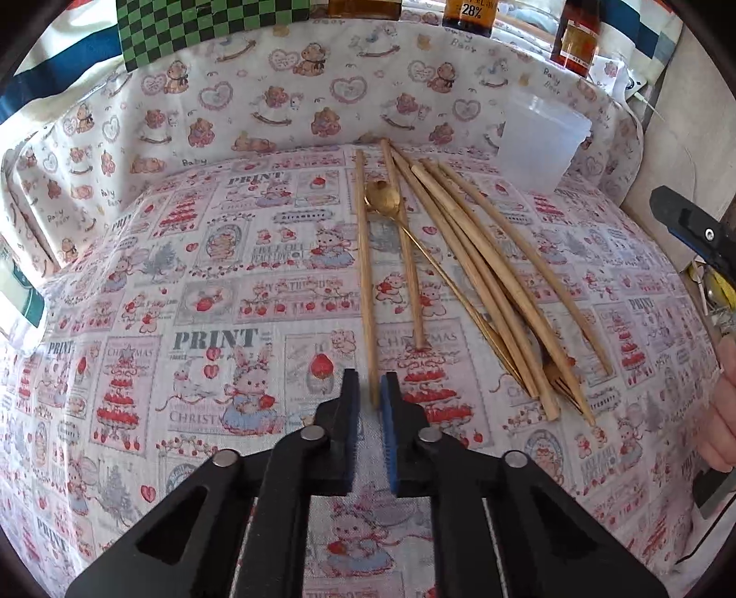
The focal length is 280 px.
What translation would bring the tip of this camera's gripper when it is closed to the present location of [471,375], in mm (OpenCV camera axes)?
(55, 1, 6)

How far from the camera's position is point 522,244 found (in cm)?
19.6

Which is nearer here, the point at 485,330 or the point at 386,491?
the point at 386,491

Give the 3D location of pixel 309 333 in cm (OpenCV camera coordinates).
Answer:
(-3.0, 1.4, 14.5)

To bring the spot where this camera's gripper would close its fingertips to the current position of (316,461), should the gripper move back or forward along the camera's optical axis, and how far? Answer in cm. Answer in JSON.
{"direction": "back", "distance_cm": 6.0}

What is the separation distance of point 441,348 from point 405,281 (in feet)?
0.154

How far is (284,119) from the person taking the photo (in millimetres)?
231

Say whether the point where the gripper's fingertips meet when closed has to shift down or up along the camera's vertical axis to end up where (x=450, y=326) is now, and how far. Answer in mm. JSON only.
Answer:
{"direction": "up", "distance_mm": 24}

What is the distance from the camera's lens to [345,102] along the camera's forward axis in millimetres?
229

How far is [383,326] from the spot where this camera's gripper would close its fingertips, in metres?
0.032

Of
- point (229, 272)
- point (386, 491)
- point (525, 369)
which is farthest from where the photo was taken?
point (229, 272)

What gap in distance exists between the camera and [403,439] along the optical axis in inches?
3.14

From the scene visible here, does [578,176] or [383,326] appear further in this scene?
[578,176]

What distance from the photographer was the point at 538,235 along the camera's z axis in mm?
206

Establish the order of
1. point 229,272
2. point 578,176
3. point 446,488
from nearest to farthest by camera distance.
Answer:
point 446,488 < point 229,272 < point 578,176

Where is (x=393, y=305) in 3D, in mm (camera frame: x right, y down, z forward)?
(15, -1, 158)

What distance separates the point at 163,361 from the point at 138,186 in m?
0.256

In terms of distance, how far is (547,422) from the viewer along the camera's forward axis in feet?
0.395

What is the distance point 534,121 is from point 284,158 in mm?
251

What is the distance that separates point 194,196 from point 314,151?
0.130 m

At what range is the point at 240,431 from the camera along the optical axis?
11.4 cm

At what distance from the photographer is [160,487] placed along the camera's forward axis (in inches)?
3.55

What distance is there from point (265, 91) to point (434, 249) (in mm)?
223

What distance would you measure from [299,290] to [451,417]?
107mm

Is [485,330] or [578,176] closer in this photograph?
[485,330]

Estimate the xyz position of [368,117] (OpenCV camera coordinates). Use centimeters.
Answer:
(0.2, -19.8, 24.6)

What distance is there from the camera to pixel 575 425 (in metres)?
0.118
